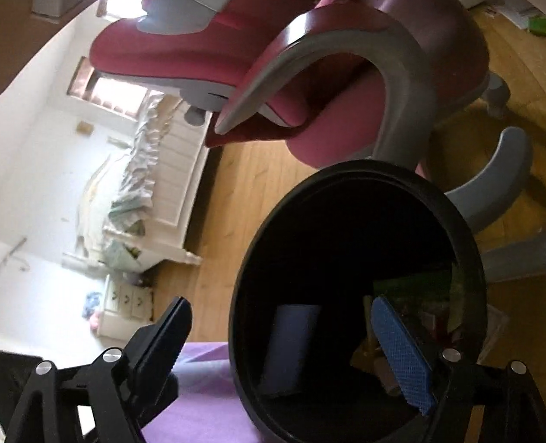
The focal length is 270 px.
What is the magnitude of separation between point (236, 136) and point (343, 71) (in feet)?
0.73

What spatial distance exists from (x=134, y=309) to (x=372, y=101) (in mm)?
2967

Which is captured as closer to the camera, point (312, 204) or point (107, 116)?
point (312, 204)

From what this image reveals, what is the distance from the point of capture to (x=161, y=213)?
1708 millimetres

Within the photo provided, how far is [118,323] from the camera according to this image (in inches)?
93.06

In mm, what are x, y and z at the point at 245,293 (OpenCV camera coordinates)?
(-35, 89, 323)

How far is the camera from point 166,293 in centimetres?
227.5

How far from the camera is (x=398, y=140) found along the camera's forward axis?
260 millimetres

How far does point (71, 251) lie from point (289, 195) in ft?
12.24

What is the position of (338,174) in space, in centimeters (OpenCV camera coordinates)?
(6.4, -4.7, 25.8)

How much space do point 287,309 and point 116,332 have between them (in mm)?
2911

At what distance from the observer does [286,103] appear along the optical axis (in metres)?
0.34

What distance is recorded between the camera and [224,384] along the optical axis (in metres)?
0.31

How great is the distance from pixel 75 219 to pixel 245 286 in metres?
3.77

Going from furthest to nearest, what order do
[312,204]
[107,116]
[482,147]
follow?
[107,116]
[482,147]
[312,204]

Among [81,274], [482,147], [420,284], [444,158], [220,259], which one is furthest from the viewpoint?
[81,274]

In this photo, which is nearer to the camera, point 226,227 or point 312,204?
point 312,204

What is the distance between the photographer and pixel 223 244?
1570mm

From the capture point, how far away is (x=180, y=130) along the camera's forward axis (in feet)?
6.38

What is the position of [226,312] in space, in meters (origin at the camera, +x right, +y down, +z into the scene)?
(-0.232, 0.454, 1.276)

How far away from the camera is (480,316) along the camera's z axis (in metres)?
0.11

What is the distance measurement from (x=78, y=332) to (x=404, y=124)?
130.48 inches

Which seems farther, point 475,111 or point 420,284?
point 475,111
